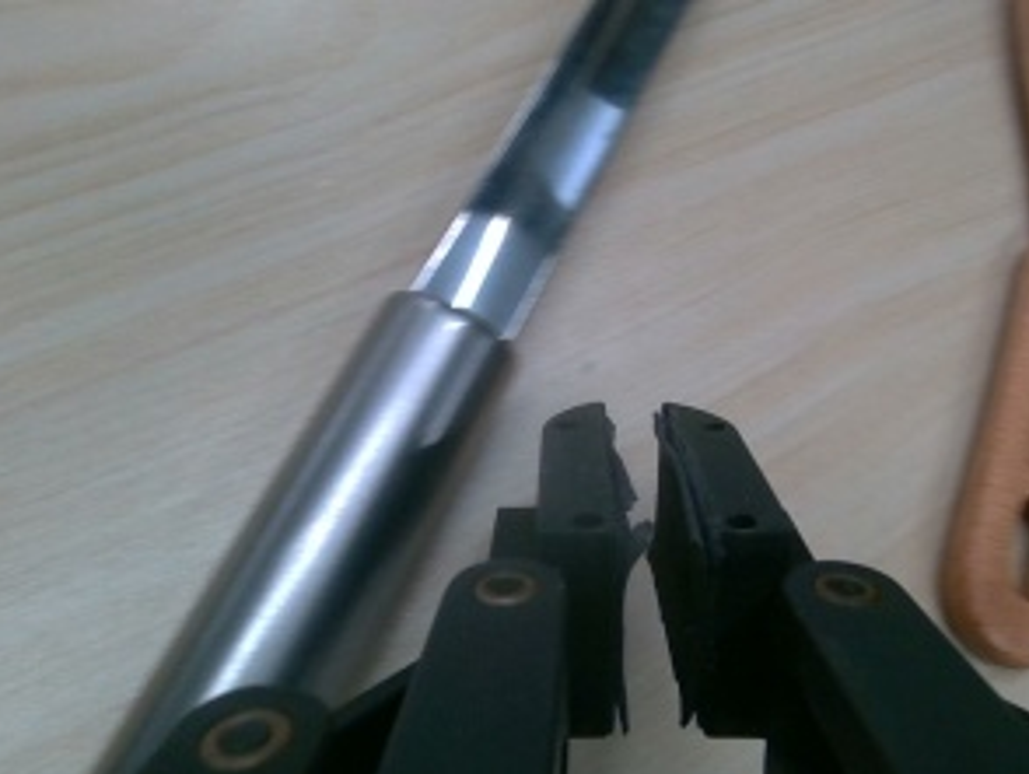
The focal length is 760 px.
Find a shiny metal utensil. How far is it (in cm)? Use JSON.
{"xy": [274, 635], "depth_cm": 10.2}
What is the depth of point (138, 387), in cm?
11.4
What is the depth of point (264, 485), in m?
0.113
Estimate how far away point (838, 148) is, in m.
0.170
